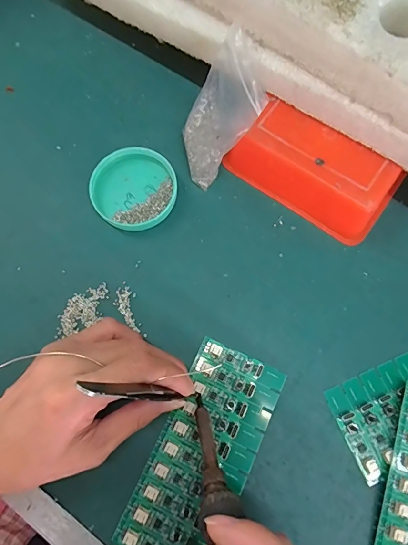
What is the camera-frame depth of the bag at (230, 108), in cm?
26.1
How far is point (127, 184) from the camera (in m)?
0.29
